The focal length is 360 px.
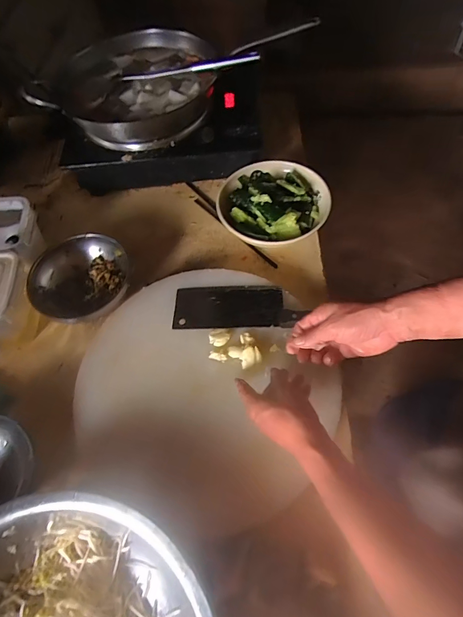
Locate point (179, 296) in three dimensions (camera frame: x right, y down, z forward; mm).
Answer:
(-89, -21, 611)

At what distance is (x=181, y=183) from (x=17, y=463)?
60.0 cm

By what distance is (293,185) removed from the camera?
0.666m

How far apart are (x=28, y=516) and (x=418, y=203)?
6.617 ft

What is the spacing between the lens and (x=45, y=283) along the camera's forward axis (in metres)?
0.626

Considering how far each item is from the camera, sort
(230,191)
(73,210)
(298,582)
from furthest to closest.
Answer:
(73,210)
(230,191)
(298,582)

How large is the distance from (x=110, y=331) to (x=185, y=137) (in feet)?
1.364

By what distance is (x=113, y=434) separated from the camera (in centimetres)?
48.6

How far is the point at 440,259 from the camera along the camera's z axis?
1838mm

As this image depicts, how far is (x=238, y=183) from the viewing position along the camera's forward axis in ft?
2.272

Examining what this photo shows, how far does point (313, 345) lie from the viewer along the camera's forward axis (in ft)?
1.476

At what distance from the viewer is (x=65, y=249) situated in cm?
64.4

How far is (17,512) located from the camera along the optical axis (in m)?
0.404

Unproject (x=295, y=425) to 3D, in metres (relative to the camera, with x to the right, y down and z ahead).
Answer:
(0.068, 0.123, 0.378)

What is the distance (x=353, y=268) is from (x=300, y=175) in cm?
119.9

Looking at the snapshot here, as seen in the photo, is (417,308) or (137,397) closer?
(417,308)

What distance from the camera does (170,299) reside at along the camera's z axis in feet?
1.988

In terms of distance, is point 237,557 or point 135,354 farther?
point 135,354

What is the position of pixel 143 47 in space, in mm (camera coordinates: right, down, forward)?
(-200, -598, 819)

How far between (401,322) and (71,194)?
0.764 metres

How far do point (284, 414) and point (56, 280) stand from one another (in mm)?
480

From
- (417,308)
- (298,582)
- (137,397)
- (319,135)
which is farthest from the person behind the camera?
(319,135)
